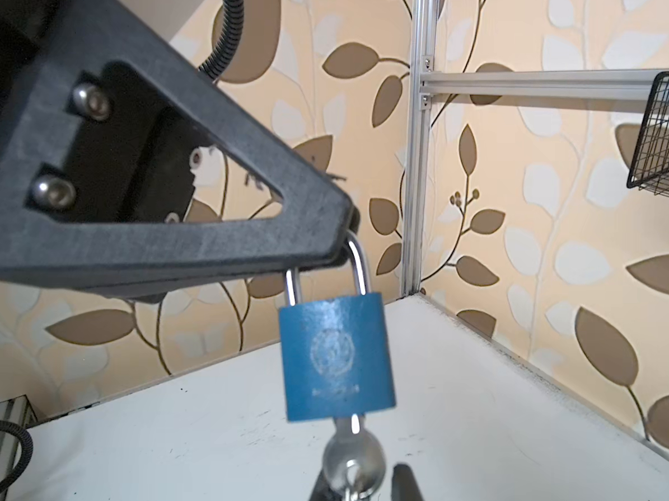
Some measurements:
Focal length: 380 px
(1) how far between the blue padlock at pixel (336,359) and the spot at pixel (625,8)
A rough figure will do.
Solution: about 58 cm
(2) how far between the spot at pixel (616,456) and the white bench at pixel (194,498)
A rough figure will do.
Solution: about 52 cm
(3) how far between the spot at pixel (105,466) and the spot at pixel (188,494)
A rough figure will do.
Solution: about 13 cm
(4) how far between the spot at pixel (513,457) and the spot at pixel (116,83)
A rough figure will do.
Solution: about 54 cm
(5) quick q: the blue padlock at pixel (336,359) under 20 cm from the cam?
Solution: yes
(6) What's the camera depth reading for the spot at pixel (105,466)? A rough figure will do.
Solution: about 48 cm
